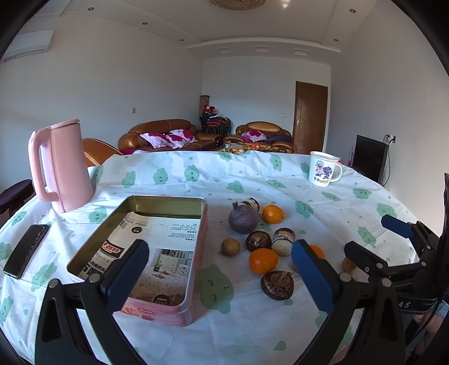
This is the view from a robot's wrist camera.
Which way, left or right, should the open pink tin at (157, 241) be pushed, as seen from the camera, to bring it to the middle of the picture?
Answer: right
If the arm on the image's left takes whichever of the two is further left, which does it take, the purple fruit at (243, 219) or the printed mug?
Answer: the purple fruit
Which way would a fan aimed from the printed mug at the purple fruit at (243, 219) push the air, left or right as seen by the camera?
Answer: left
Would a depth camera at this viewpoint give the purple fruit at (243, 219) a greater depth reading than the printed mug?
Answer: no
